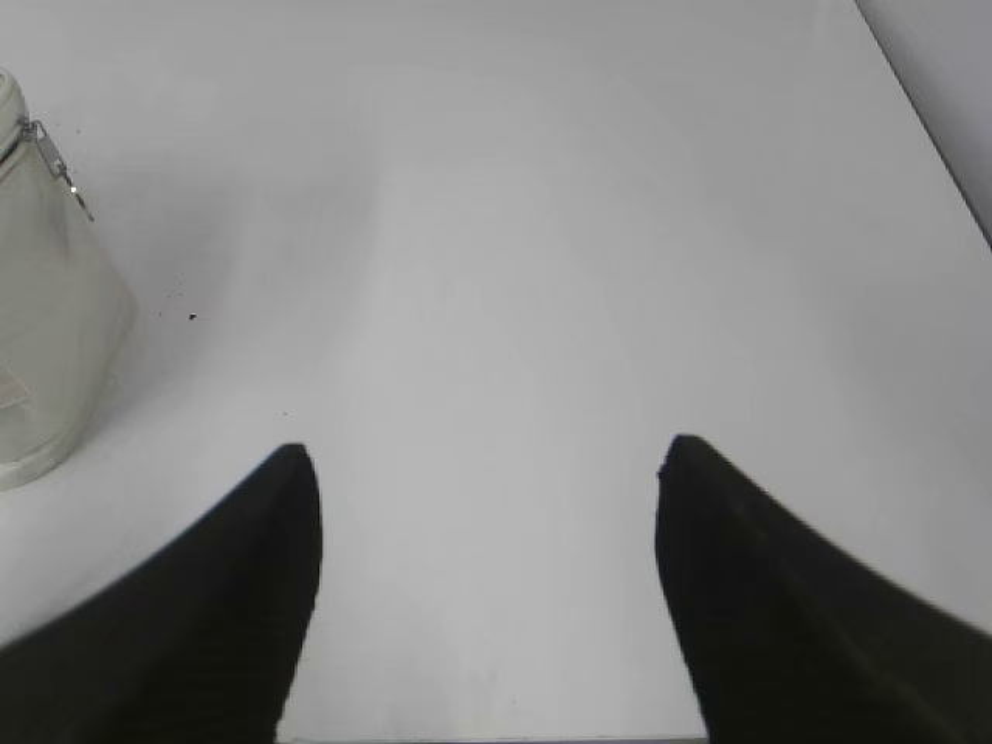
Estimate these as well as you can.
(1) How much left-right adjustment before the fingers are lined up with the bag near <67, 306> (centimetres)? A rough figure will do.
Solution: 19 cm to the left
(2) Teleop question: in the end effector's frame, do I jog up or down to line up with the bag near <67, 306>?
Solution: down
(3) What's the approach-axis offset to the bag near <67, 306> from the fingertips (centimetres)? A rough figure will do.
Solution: 23 cm
